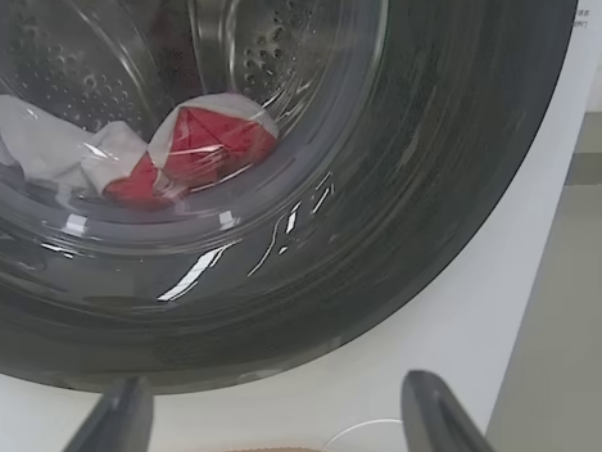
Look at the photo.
**Is point (321,182) more than 30 centimetres from where the picture was taken? Yes or no?**
Yes.

**How far does the camera sit from point (190,114)?**
47.3 centimetres.

**How far away from the viewer does point (294,126) sit?**
45.6 centimetres.

**I'm wondering how far point (321,182) is from point (294,126).**
5.8 centimetres.

**What's the depth to point (449,62)?**
35.5 centimetres.

**Say how far point (447,94) is from point (18,329).**
30.4 centimetres.

